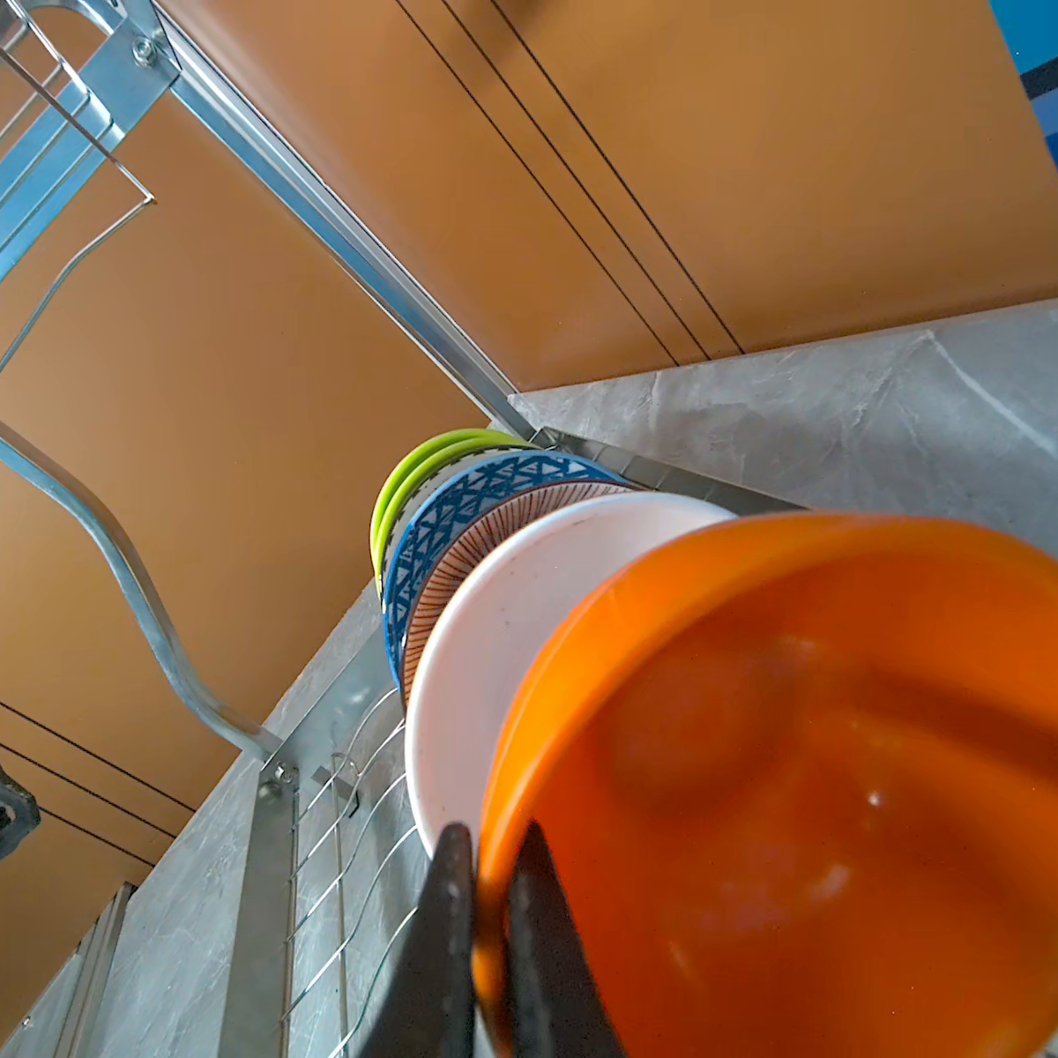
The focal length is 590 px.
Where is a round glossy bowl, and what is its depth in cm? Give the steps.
Position in the image: (555, 560)
Edge pixels: (407, 786), (641, 493)
Size in pixels = √((641 − 407)² + (786 − 493)²) = 375 px
True size ≈ 8.8 cm
Distance = focal length × true size / size in pixels = 590 × 8.8 / 375 = 13.8 cm
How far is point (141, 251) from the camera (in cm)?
65.9
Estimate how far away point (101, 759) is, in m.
0.689
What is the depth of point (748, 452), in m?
0.332
